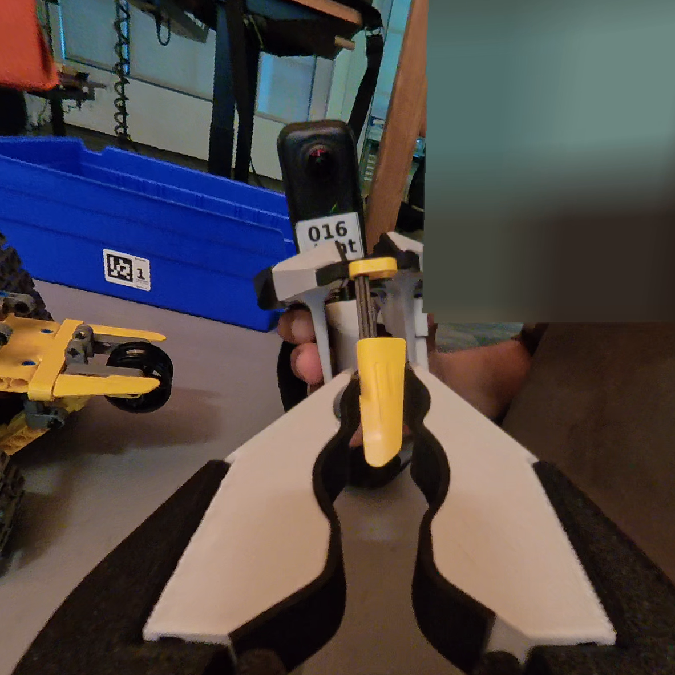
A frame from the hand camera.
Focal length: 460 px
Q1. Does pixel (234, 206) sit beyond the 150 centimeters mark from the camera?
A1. no

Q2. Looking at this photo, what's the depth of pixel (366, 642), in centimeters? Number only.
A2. 18.6

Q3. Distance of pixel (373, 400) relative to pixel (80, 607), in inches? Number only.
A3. 3.3

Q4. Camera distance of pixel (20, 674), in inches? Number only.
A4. 2.4

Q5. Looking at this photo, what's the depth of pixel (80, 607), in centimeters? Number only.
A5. 6.5

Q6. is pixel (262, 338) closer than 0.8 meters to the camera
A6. yes

